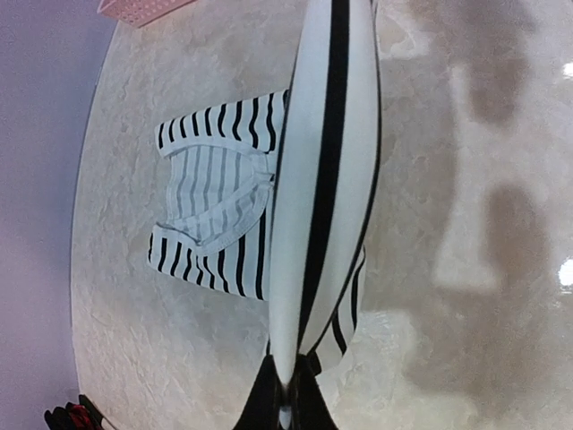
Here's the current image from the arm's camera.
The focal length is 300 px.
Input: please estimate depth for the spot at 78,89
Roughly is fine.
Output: 46 centimeters.
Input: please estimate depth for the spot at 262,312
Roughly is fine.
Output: 26 centimeters.
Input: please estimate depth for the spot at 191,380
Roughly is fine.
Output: 30 centimeters.
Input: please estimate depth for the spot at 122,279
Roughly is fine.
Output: 37 centimeters.
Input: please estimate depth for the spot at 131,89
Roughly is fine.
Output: 40 centimeters.
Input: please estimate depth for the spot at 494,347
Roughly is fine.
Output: 17 centimeters.
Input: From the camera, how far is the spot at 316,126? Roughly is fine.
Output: 8 centimeters.
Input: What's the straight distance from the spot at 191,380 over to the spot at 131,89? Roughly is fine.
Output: 41 centimeters.
